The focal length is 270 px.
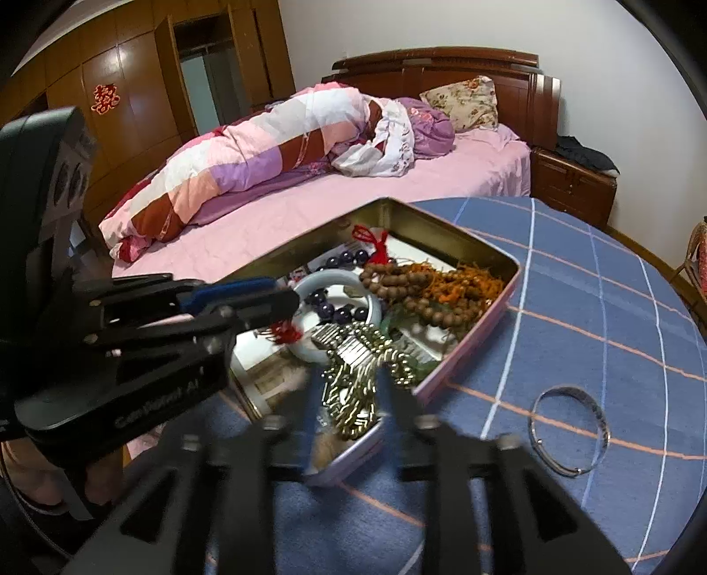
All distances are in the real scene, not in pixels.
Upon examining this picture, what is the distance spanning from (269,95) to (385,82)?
143.7cm

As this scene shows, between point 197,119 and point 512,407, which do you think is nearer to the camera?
point 512,407

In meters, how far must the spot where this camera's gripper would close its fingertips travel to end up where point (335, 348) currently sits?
0.04

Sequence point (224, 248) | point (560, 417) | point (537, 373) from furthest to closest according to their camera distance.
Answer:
1. point (224, 248)
2. point (537, 373)
3. point (560, 417)

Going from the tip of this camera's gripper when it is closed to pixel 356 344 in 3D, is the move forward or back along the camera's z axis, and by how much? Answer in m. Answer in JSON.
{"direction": "forward", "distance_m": 0.035}

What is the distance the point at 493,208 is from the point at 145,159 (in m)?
2.79

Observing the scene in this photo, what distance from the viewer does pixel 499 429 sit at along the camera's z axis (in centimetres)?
13.4

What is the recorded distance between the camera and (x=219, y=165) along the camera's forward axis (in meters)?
0.70

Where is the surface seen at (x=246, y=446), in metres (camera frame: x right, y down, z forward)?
(-0.028, 0.041, 0.066)

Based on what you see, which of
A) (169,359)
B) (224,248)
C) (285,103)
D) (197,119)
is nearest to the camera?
(169,359)

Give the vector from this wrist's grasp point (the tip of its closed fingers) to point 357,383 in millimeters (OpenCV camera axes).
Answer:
(6, 10, 23)

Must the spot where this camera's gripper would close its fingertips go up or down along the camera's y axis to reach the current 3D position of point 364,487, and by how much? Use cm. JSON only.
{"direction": "down", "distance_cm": 6.7}

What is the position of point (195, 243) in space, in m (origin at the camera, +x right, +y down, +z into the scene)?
(-0.431, -0.171, 0.687)

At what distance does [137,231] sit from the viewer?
26.31 inches

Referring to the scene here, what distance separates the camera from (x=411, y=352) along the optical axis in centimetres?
18.3

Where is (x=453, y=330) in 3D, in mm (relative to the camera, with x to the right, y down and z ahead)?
(80, 21, 188)

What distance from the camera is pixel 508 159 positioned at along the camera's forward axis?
93.0 centimetres

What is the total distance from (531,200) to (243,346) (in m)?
0.41

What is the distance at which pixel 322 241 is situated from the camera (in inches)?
9.17

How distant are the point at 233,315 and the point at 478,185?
0.91 m

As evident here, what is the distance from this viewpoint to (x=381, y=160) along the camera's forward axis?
792 millimetres

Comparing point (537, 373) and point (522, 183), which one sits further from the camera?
point (522, 183)

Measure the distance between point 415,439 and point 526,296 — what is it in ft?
0.65

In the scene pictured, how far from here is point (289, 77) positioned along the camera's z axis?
227.7 cm

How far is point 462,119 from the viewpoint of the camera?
112.1 centimetres

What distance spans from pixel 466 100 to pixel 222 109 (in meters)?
2.85
